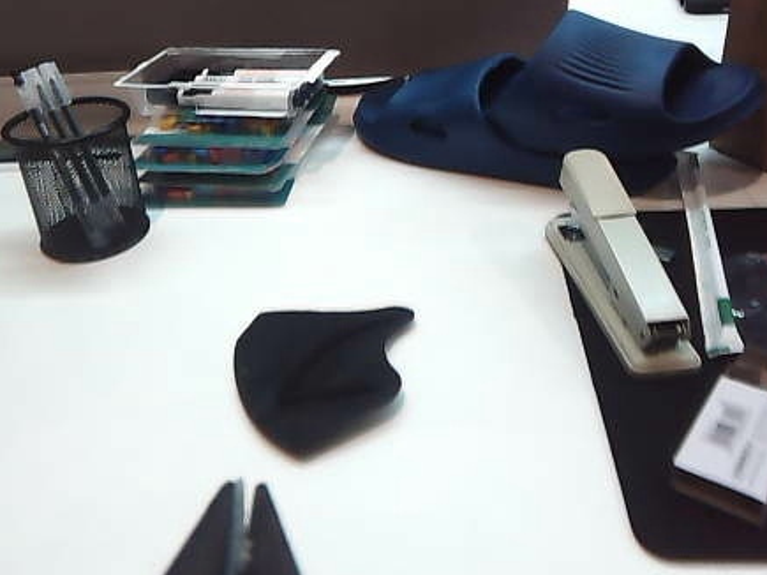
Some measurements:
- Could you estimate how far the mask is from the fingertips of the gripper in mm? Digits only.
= 354
